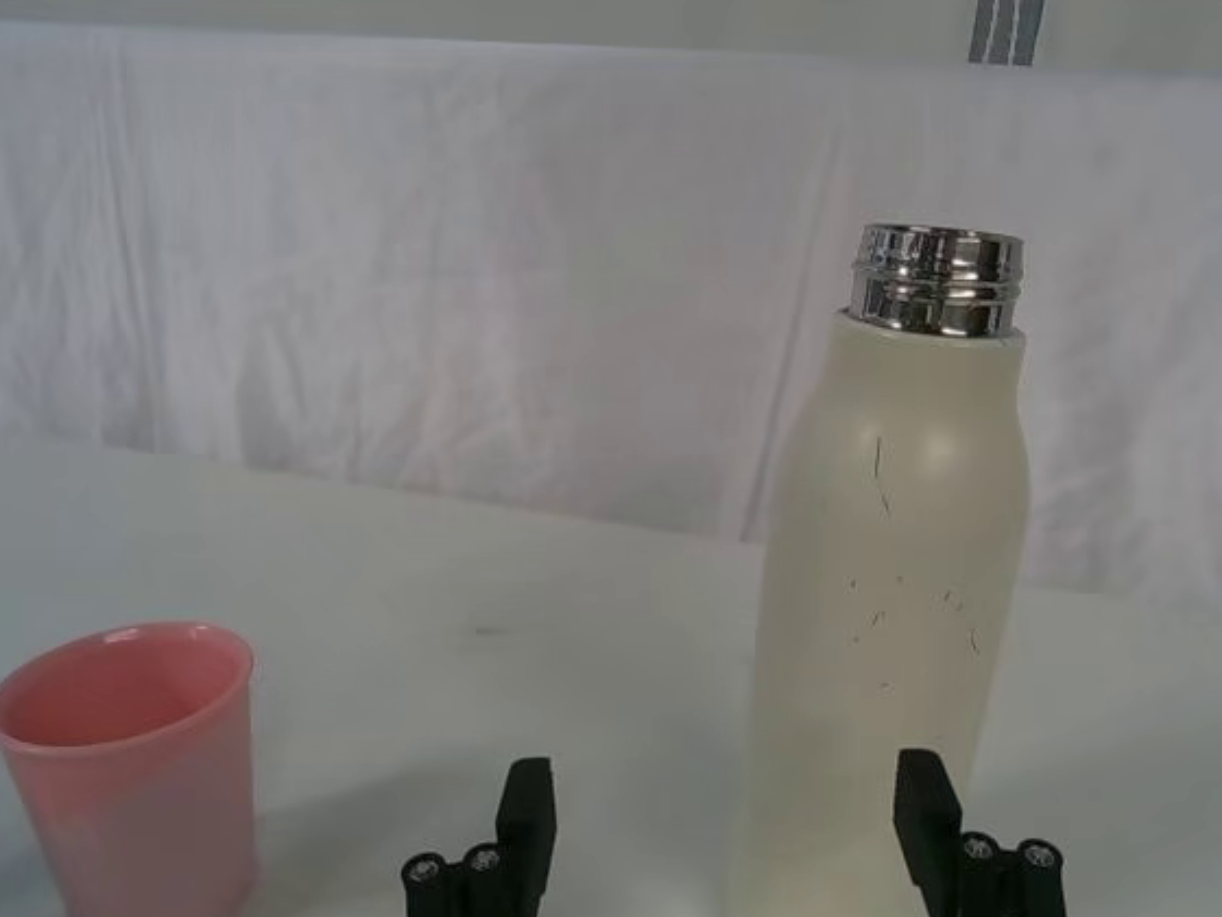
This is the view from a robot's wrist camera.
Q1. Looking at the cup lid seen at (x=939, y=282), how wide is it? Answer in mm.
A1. About 24 mm

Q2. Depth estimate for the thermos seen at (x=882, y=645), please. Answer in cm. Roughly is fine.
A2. About 21 cm

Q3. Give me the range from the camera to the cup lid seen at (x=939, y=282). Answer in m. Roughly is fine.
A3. About 0.20 m

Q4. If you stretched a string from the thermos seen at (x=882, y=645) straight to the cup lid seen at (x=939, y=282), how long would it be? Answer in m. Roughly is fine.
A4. About 0.09 m

